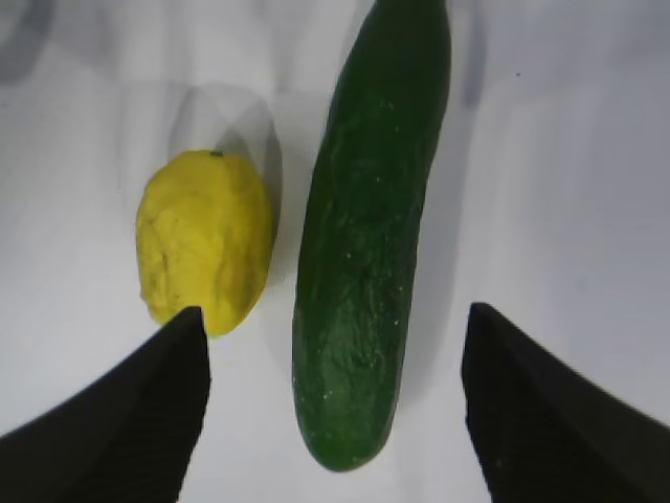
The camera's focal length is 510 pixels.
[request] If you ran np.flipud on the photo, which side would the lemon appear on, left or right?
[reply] Left
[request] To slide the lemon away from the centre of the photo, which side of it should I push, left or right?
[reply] Right
